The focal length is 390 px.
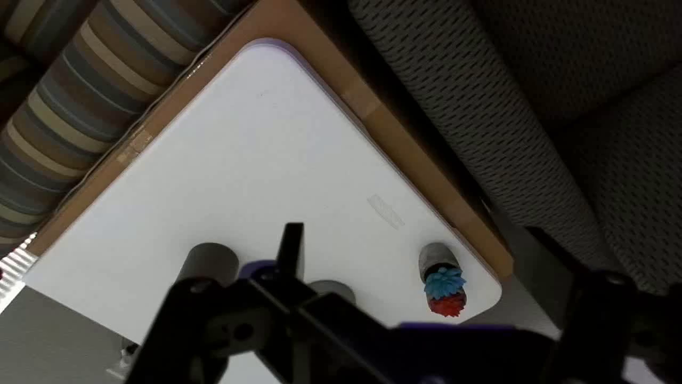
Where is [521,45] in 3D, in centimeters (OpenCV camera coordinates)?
(27.1, -22.3, 58.6)

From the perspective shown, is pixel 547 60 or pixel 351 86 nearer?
pixel 351 86

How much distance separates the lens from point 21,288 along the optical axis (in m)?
1.008

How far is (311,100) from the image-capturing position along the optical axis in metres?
0.491

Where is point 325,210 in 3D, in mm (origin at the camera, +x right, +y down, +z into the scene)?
(-24, 26, 591)

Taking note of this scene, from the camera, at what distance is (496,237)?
25.01 inches

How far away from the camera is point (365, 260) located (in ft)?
2.126

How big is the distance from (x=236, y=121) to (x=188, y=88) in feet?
0.236

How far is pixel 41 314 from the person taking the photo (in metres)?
1.012

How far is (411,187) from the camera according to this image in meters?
0.563

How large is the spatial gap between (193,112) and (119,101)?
0.139 metres

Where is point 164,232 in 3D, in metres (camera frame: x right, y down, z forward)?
(-0.275, 0.060, 0.609)

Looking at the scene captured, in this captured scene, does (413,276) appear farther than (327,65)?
Yes

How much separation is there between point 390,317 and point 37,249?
0.612 m

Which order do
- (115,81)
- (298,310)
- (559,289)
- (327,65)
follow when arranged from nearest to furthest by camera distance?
(298,310) → (559,289) → (327,65) → (115,81)

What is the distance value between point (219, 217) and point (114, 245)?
0.181 meters

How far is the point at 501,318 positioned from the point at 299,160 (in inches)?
25.00

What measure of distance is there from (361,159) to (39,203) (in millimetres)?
534

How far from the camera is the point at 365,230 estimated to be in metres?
0.611

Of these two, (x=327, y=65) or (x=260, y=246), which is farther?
(x=260, y=246)

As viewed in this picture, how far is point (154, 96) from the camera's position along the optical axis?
22.17 inches

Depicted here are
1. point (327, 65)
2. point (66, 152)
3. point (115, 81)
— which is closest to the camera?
point (327, 65)

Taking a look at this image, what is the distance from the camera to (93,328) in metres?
1.085
